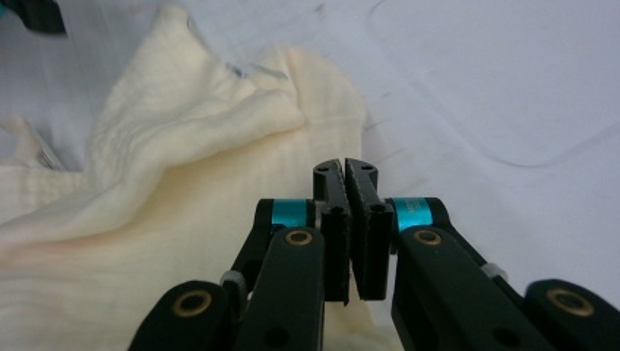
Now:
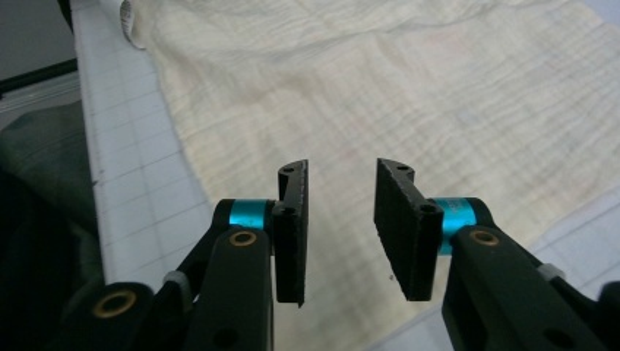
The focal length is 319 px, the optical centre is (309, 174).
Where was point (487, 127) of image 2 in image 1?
hidden
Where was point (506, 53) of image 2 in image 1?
[453, 149]
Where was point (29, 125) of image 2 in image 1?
out of view
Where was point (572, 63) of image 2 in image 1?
[544, 171]
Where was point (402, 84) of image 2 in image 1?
hidden
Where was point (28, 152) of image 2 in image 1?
out of view
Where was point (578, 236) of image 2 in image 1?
out of view
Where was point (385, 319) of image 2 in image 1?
out of view
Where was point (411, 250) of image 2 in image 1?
on the gripper
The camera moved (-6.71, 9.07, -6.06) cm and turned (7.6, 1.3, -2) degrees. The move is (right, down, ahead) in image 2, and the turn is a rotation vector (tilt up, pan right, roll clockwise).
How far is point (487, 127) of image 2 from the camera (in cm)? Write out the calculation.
Same point in image 1: hidden, so can't triangulate
Depth ~ 17.8 cm
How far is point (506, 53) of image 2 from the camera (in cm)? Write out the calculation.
Same point in image 1: (453, 149)
Lens distortion: small
Corrected for the turn = (453, 149) rotated by (-7.6, -1.3, 2) degrees = (444, 196)
Disparity in y = 196 - 53 = 143 px
Pixels from centre = 196 - 174 = 22 px
Depth = (focal length * move down - pixels from centre * move ahead) / disparity = (319 * 9.07 - 22 * (-6.06)) / 143 = (2893.33 - (-133.32)) / 143 = 3026.65 / 143 = 21.2 cm
